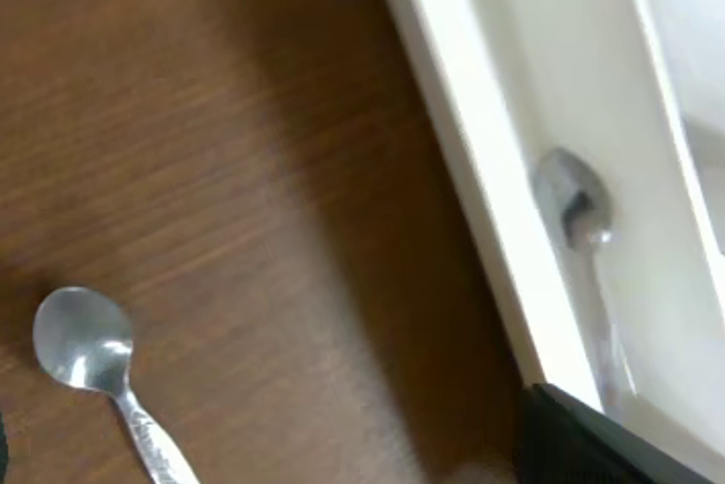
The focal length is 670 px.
The off-center distance of the shiny metal utensil at [82, 325] from the gripper centerline is 2.2 inches left.
Along the gripper's pointing direction, the shiny metal utensil at [82, 325] lies ahead of the fingertips by 3.7 inches.
